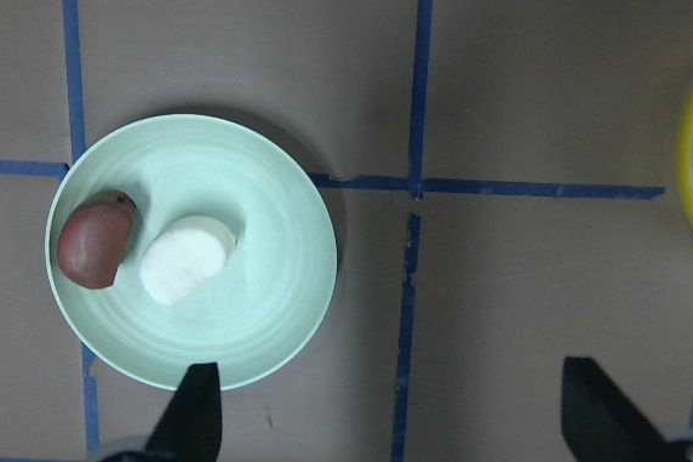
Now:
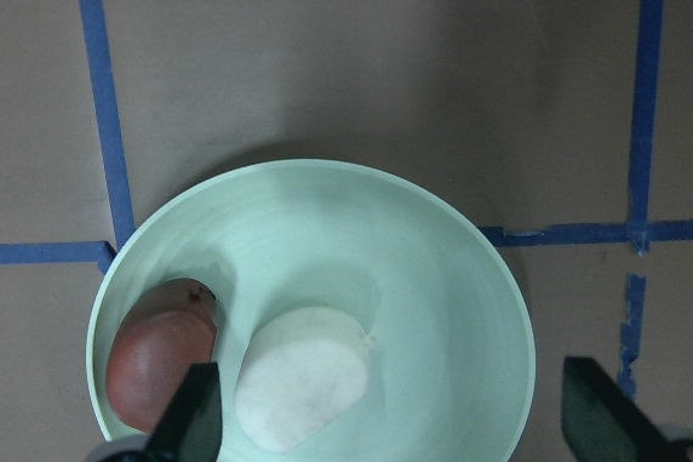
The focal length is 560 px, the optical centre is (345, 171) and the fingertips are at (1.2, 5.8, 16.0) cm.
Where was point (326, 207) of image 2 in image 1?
[212, 151]
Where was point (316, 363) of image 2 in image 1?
[193, 244]
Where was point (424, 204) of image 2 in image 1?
[274, 153]
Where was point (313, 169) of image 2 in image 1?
[203, 122]
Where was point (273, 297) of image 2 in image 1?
[174, 209]
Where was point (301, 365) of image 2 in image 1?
[183, 244]
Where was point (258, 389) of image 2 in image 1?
[155, 258]
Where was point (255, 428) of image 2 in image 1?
[151, 285]
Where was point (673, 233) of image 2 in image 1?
[437, 187]
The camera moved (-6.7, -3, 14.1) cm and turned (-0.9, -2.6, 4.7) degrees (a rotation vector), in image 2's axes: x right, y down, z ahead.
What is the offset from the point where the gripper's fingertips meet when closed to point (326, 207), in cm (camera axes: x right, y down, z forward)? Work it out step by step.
Match in image 1: (212, 151)
Lens distortion: small
Corrected for the turn = (212, 151) rotated by (0.9, 2.6, -4.7) degrees = (237, 152)
Parallax in x = 237 − 326 = -89 px
Pixels from centre = 237 − 345 = -108 px
Depth = (focal length × move right − pixels from centre × move ahead) ÷ parallax = (560 × (-6.7) − (-108) × 14.1) ÷ (-89) = (-3752 − (-1522.8)) ÷ (-89) = -2229.2 ÷ (-89) = 25.0 cm
Right of the camera = (x − centre x) × depth ÷ focal length = (326 − 345) × 25.0 ÷ 560 = -0.8 cm
Down from the camera = (y − centre y) × depth ÷ focal length = (207 − 171) × 25.0 ÷ 560 = 1.6 cm
From the fingertips = (right, down, depth) − fingertips = (-0.8, 1.6, 25.0) − (1.2, 5.8, 16.0) = (-2.0, -4.2, 9.0) cm
Between the fingers? no
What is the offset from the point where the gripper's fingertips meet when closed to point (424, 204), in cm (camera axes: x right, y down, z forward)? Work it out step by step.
Match in image 1: (274, 153)
Lens distortion: small
Corrected for the turn = (274, 153) rotated by (0.9, 2.6, -4.7) degrees = (298, 149)
Parallax in x = 298 − 424 = -126 px
Pixels from centre = 298 − 345 = -47 px
Depth = (focal length × move right − pixels from centre × move ahead) ÷ parallax = (560 × (-6.7) − (-47) × 14.1) ÷ (-126) = (-3752 − (-662.7)) ÷ (-126) = -3089.3 ÷ (-126) = 24.5 cm
Right of the camera = (x − centre x) × depth ÷ focal length = (424 − 345) × 24.5 ÷ 560 = 3.5 cm
Down from the camera = (y − centre y) × depth ÷ focal length = (204 − 171) × 24.5 ÷ 560 = 1.4 cm
From the fingertips = (right, down, depth) − fingertips = (3.5, 1.4, 24.5) − (1.2, 5.8, 16.0) = (2.3, -4.4, 8.5) cm
Between the fingers? no
